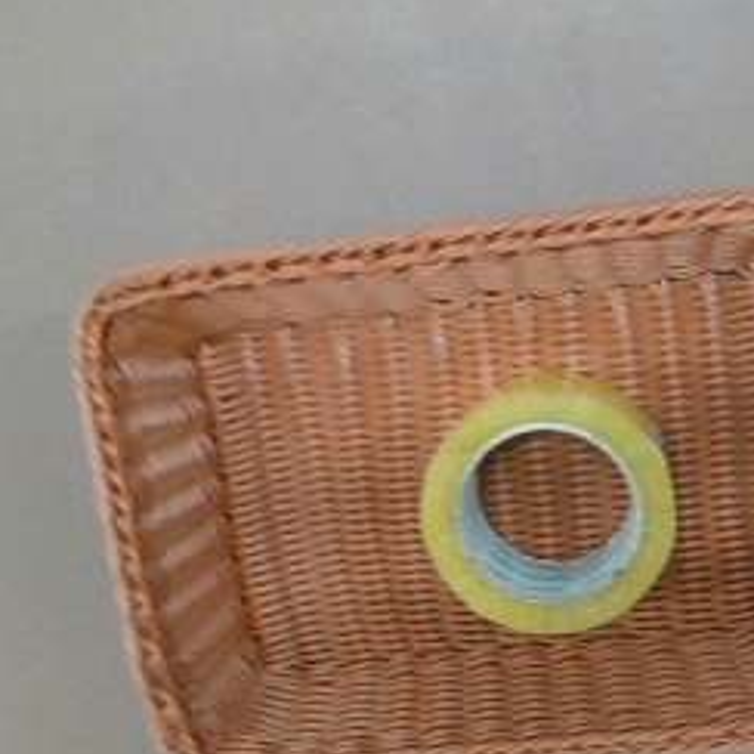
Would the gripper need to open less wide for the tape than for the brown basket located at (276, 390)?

Yes

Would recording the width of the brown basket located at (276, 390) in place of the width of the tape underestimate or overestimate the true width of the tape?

Overestimate

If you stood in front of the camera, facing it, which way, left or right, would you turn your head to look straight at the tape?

Left

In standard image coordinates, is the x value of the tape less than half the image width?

No

